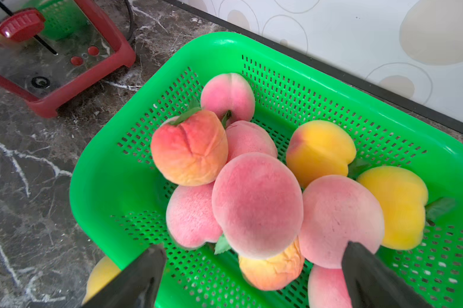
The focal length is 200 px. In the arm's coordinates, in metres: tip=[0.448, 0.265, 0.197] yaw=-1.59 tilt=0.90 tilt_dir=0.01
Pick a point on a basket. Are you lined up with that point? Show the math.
Basket: pixel (120, 191)
Going straight down, the gripper lands at: (258, 249)
Error right in the image ≈ -0.166 m
Error up in the image ≈ 0.053 m
Image right, in the arm's axes = (cos(yaw), sin(yaw)) = (cos(-1.59), sin(-1.59)) = (-0.019, -1.000)
Image up, in the arm's axes = (-sin(yaw), cos(yaw)) = (1.000, -0.019)
Move = error right × image right + error up × image up = -0.166 × (-0.019, -1.000) + 0.053 × (1.000, -0.019) = (0.056, 0.165) m
New position = tip + move = (0.448, 0.265) + (0.056, 0.165) = (0.504, 0.430) m
Distance to move = √(0.056² + 0.165²) = 0.174 m
Lined up (within 0.02 m)? 0.174 ≥ 0.02, so no
